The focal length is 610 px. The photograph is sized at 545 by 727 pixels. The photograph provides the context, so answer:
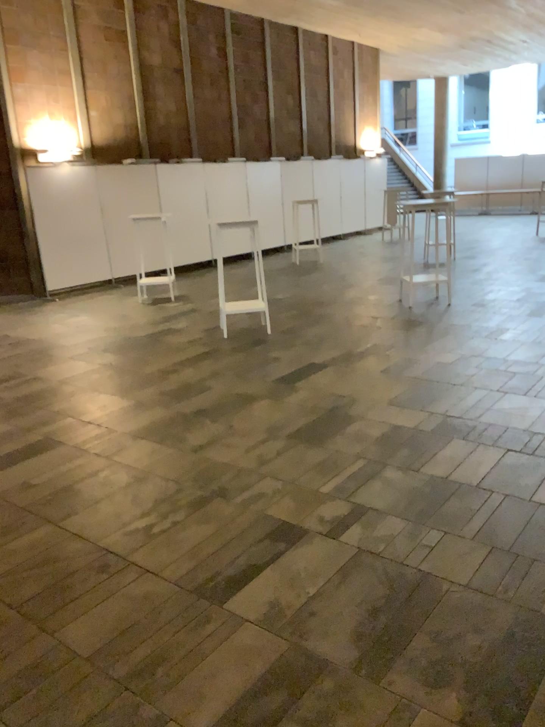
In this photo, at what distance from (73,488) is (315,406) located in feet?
5.39

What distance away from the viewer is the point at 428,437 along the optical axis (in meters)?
3.52

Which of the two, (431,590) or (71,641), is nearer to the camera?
(71,641)

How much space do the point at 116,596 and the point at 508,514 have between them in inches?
66.8

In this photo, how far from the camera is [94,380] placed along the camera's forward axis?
4926 mm

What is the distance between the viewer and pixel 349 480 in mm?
3105

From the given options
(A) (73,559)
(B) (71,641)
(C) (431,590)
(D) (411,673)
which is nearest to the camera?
(D) (411,673)

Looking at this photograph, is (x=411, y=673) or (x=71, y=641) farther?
(x=71, y=641)

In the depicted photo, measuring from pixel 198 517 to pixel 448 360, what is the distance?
2684 millimetres

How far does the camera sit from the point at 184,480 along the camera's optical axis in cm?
321

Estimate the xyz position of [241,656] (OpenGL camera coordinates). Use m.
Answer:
(-0.10, -0.99, -2.00)

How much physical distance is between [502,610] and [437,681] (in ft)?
1.37

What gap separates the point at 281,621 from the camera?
214 centimetres

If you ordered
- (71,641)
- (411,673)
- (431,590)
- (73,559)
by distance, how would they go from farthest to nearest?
(73,559) > (431,590) > (71,641) > (411,673)

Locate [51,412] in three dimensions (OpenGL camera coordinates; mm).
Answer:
(-1572, -402, -4336)

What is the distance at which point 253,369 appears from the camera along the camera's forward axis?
16.2 ft

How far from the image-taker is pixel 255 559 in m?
2.51

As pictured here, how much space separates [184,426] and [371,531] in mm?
1637

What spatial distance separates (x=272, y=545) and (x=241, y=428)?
4.16 ft

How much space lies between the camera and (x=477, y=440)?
135 inches

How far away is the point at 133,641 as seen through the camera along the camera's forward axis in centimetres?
209

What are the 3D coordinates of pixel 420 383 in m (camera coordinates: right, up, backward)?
(1.07, -0.20, -4.36)
